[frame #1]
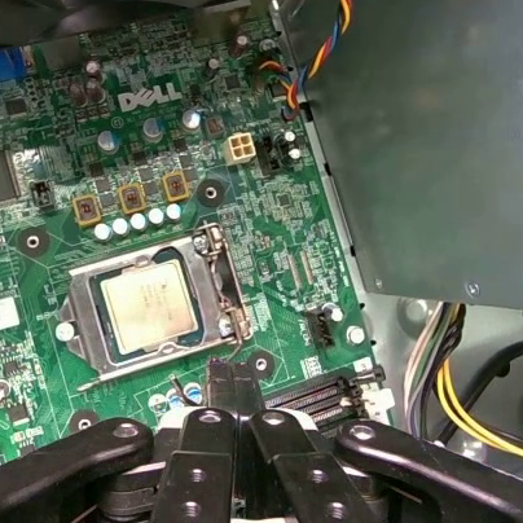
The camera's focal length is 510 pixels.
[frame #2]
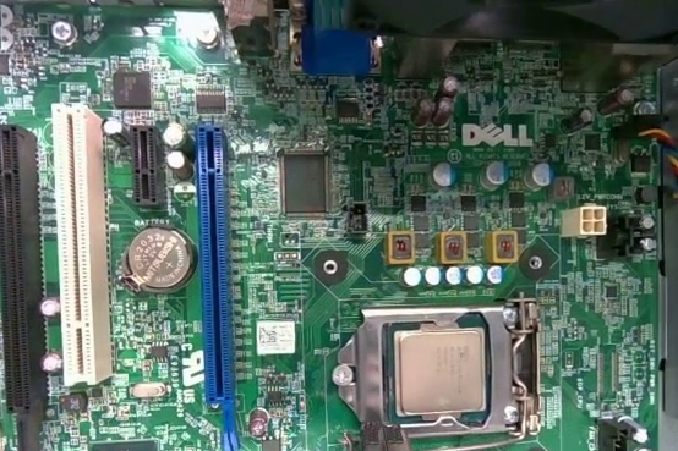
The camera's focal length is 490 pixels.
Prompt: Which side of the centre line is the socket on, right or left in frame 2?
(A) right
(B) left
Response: A

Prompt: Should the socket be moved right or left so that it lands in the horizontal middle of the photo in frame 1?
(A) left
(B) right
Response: B

